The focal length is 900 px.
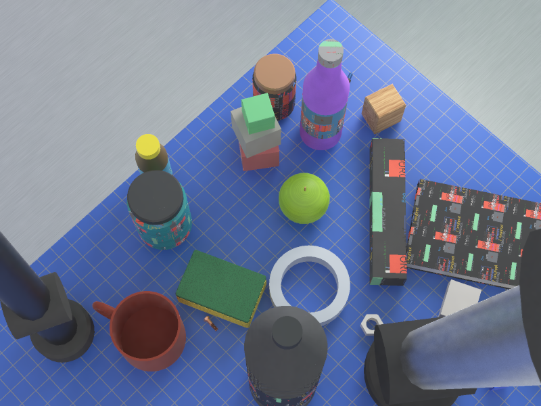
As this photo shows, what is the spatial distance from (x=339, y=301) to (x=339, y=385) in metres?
0.108

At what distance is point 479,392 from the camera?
1.163 m

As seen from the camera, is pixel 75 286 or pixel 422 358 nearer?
pixel 422 358

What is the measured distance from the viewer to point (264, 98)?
45.42 inches

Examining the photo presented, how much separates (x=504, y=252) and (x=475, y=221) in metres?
0.056

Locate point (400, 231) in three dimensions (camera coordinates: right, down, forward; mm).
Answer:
(172, 38, 1199)

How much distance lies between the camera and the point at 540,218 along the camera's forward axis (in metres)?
1.221

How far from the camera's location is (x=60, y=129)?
2.193 m

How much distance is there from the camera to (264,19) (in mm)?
2297

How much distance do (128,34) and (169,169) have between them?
3.789 ft

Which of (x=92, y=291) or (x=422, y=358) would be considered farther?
(x=92, y=291)

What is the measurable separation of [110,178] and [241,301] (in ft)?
3.472

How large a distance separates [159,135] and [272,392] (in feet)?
4.242

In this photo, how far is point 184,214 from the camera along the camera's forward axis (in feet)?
3.790

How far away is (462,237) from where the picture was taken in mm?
1211

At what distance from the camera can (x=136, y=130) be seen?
2.192 meters

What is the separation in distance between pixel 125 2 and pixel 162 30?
12.9 cm

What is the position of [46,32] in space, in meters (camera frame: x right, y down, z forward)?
(-0.566, -0.432, 2.285)

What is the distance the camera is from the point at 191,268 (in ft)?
3.871

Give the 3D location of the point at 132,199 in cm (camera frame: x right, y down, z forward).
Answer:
(-17.2, -0.5, 112.9)
